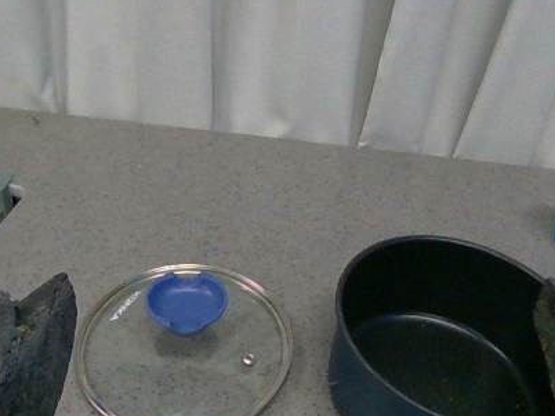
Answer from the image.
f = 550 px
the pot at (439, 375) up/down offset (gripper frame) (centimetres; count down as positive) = 26.6
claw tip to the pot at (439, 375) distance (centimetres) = 37.0
